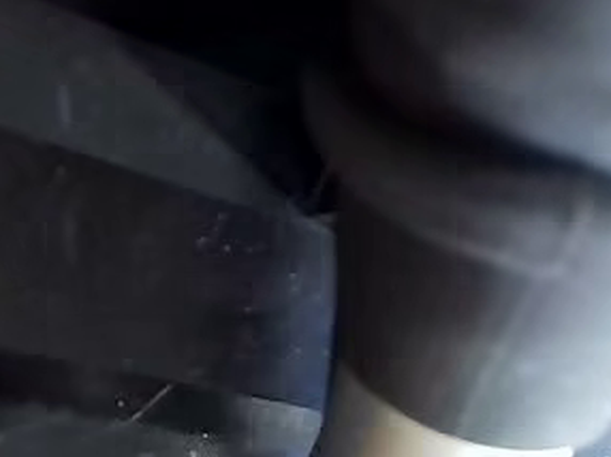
camera-to-spot at (522, 338) distance (cm): 8.0
depth of the spot at (477, 278) (cm): 8.3
estimated 3D distance, the spot at (471, 319) to the spot at (447, 381) (cm): 0.9
